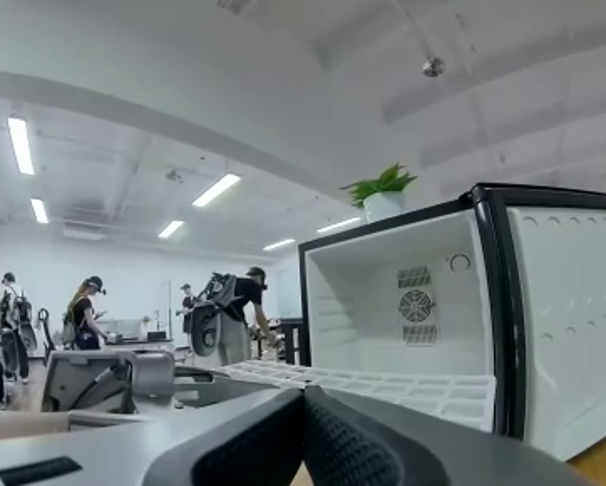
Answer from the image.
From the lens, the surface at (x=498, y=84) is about 239.6 cm away.
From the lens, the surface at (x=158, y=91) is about 123.2 cm away.
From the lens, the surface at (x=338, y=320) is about 62.7 cm away.
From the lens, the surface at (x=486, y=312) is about 32.6 cm away.
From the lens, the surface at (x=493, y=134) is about 317.5 cm away.
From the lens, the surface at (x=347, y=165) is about 250.1 cm away.
